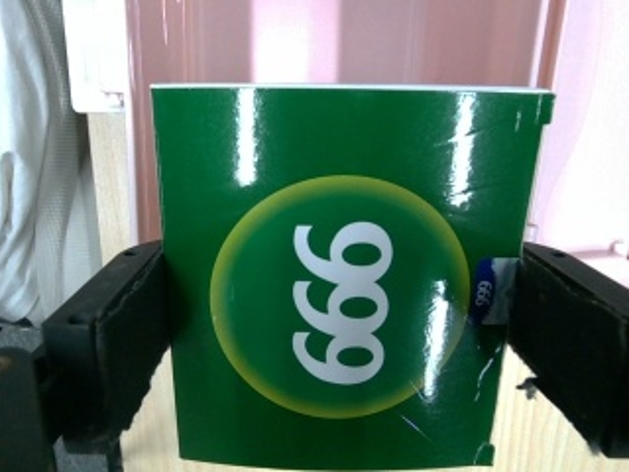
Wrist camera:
Behind the spot at pixel (496,256), at a greater camera distance, sits the spot at pixel (588,187), by 141 mm.
From the viewpoint of this photo, the spot at pixel (305,325) is 87 mm away.
In this image, the depth of the spot at pixel (262,353) is roughly 89 mm.
